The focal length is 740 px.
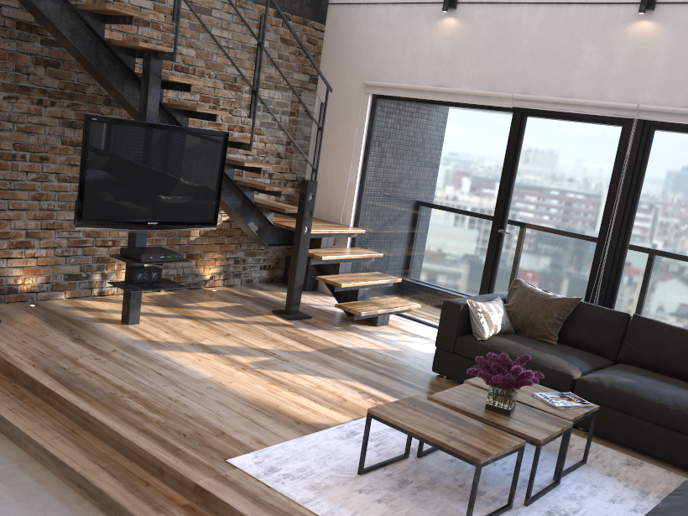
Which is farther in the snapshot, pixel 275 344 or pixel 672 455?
pixel 275 344

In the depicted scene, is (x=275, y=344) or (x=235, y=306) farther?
(x=235, y=306)

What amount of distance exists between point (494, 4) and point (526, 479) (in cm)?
415

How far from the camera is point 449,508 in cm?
343

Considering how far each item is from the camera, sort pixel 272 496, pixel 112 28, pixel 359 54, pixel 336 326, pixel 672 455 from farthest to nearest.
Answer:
pixel 359 54
pixel 336 326
pixel 112 28
pixel 672 455
pixel 272 496

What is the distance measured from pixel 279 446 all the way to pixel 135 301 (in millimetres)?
2248

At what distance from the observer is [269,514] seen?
315 cm

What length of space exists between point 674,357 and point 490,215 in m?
2.09

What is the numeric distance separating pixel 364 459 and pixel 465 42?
4.21 meters

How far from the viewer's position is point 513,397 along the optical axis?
3.78 m

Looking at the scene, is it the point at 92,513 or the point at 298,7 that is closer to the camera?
the point at 92,513

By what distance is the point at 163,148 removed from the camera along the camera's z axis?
5316 mm

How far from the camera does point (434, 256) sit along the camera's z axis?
272 inches

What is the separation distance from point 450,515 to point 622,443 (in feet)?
5.52

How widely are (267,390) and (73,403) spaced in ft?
3.85

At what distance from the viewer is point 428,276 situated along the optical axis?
697 cm

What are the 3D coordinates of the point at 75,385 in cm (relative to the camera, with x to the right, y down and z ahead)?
(-156, 74, 426)

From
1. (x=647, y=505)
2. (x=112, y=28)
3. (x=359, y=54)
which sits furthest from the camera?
(x=359, y=54)

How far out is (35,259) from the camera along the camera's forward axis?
5780 millimetres

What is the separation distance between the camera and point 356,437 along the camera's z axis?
13.4 feet

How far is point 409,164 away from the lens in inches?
278

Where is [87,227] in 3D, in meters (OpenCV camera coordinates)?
(-1.73, -0.20, 5.02)

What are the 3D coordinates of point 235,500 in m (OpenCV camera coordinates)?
(-0.48, 1.07, 3.23)
